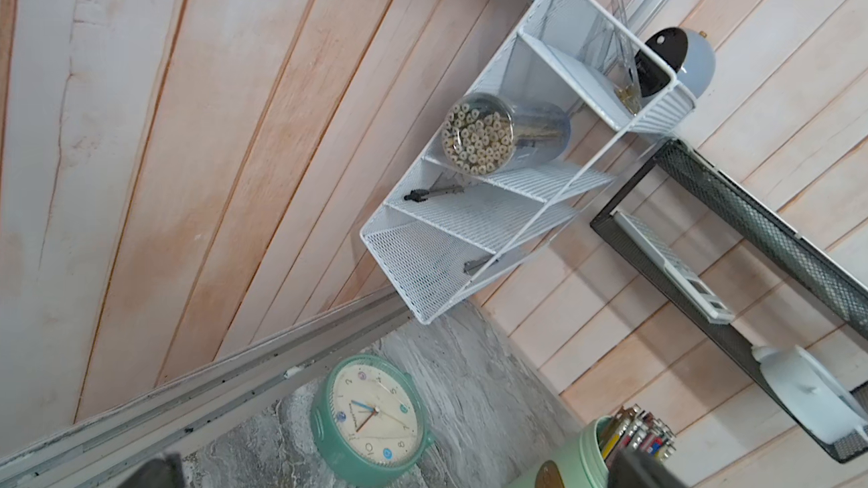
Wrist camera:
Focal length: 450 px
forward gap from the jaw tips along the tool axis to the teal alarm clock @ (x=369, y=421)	26.1 cm.
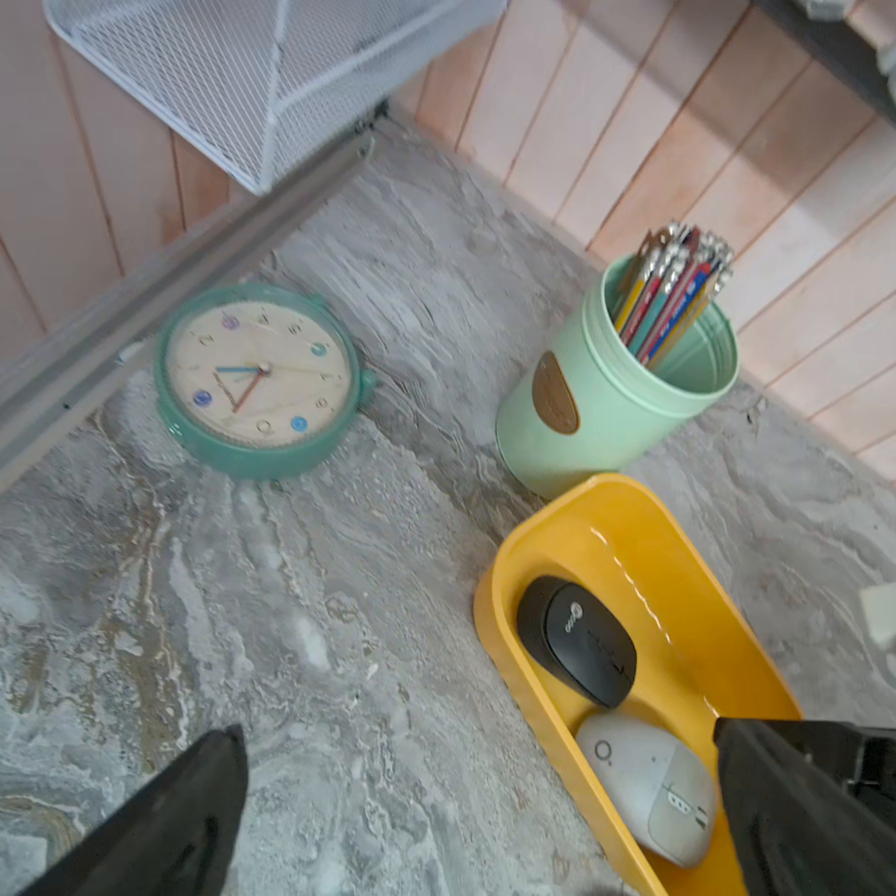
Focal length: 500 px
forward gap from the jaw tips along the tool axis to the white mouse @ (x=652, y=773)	13.2 cm.
